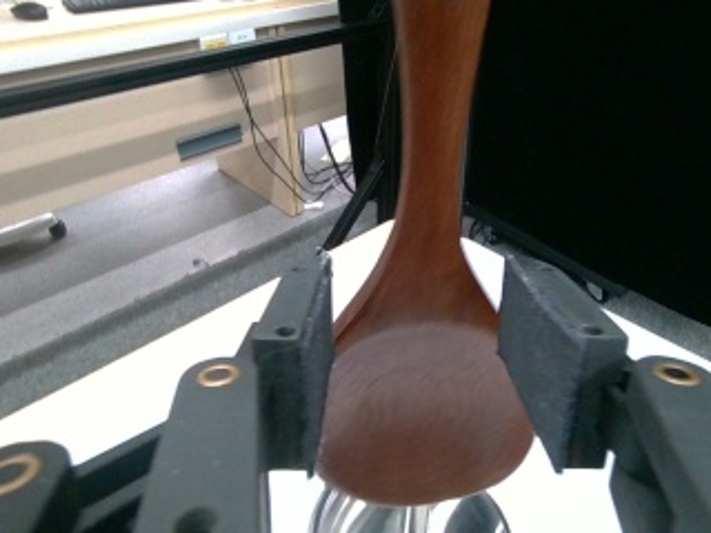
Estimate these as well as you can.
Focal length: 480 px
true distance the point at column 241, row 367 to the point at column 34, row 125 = 1.38 m.
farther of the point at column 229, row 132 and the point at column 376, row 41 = The point at column 229, row 132.
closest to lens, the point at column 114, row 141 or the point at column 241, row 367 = The point at column 241, row 367.
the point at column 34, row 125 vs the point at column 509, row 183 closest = The point at column 34, row 125.
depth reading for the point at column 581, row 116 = 1.10 m.
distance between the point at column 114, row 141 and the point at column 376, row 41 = 0.75 m.
